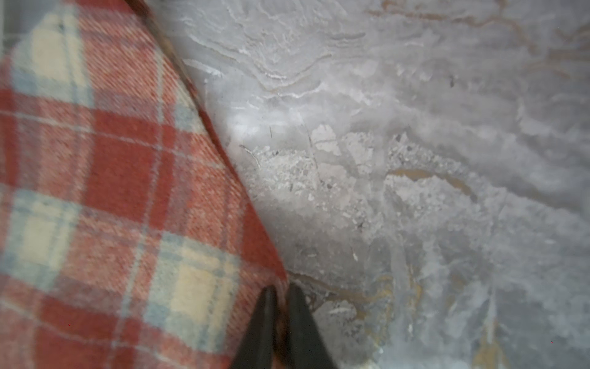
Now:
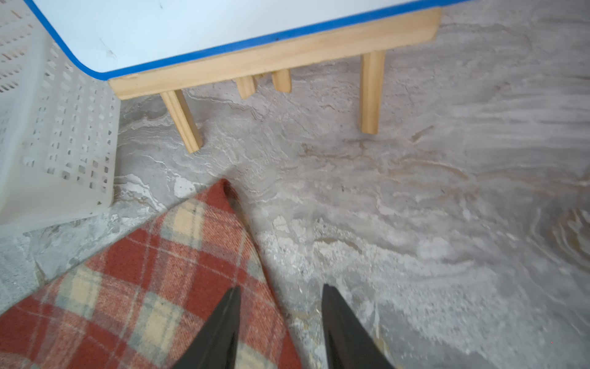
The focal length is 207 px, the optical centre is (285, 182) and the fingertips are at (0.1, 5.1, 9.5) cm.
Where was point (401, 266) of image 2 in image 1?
[549, 228]
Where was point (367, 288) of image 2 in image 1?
[480, 262]
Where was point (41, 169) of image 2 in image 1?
out of view
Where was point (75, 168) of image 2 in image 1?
out of view
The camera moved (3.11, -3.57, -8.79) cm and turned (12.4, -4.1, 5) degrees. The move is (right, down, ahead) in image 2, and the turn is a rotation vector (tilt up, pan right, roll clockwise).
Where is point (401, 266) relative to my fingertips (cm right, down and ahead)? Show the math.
Same point in image 1: (549, 228)
Lens distortion: small
Corrected for the turn = (549, 228) rotated by (-12.4, 4.1, -5) degrees = (618, 257)
Shift in x = 618 - 401 = 217 px
Pixels from centre = 618 - 285 = 333 px
Depth = (focal length * move right - pixels from centre * move ahead) / shift = (207 * 3.11 - 333 * (-8.79)) / 217 = (643.77 - (-2927.07)) / 217 = 3570.84 / 217 = 16.5 cm
Right of the camera ≈ 9.3 cm
Down from the camera ≈ 6.3 cm
From the fingertips = (right, down, depth) - fingertips = (9.3, 6.3, 16.5) - (0.1, 5.1, 9.5) = (9.2, 1.2, 7.0) cm
Between the fingers? no
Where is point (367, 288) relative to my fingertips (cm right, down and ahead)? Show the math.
Same point in image 1: (480, 262)
Lens distortion: small
Corrected for the turn = (480, 262) rotated by (-12.4, 4.1, -5) degrees = (545, 306)
Shift in x = 545 - 367 = 178 px
Pixels from centre = 545 - 285 = 260 px
Depth = (focal length * move right - pixels from centre * move ahead) / shift = (207 * 3.11 - 260 * (-8.79)) / 178 = (643.77 - (-2285.4)) / 178 = 2929.17 / 178 = 16.5 cm
Right of the camera ≈ 6.6 cm
Down from the camera ≈ 8.0 cm
From the fingertips = (right, down, depth) - fingertips = (6.6, 8.0, 16.5) - (0.1, 5.1, 9.5) = (6.5, 2.9, 7.0) cm
Between the fingers? no
